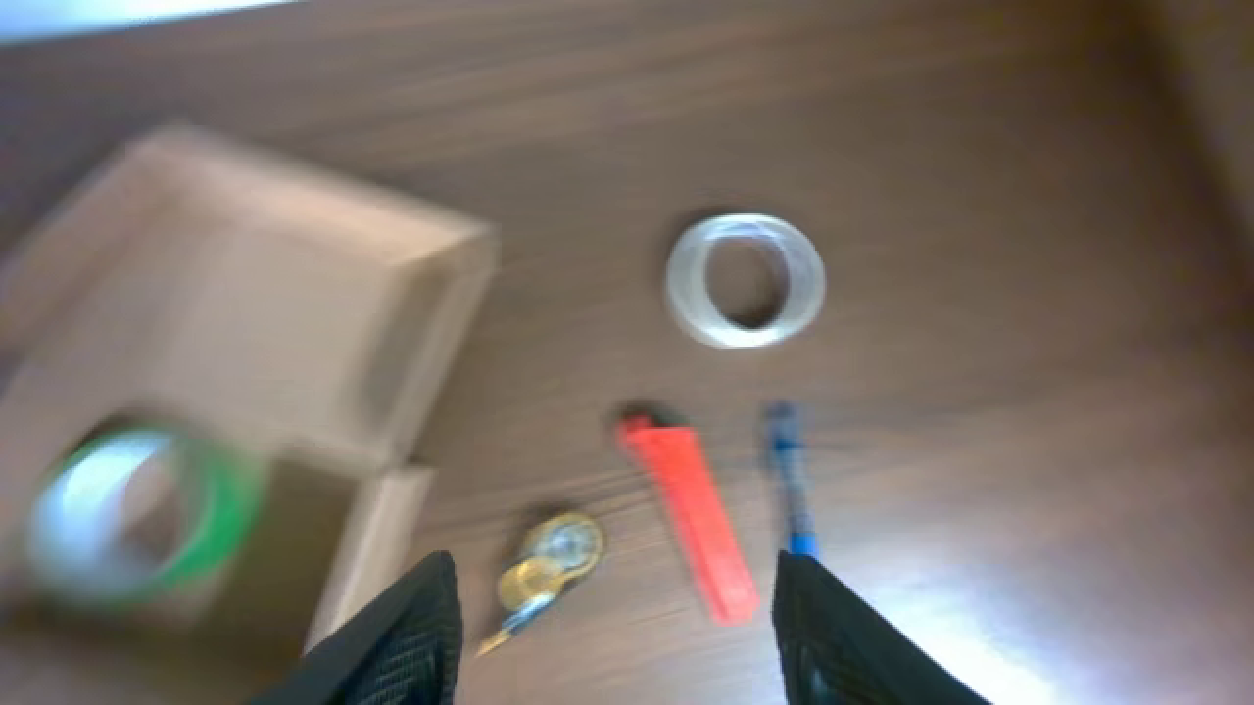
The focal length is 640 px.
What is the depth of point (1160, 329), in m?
0.486
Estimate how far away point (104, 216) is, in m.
0.429
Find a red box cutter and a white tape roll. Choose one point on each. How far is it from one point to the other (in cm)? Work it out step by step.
Red box cutter: pixel (659, 441), depth ≈ 41.9 cm
White tape roll: pixel (755, 228), depth ≈ 45.7 cm
Gap across the image ≈ 16.4 cm
Depth gap = 45.7 − 41.9 = 3.8 cm
Straight-line distance = √(gap across the image² + depth gap²) = √(16.4² + 3.8²) = 16.8 cm
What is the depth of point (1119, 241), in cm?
49.8
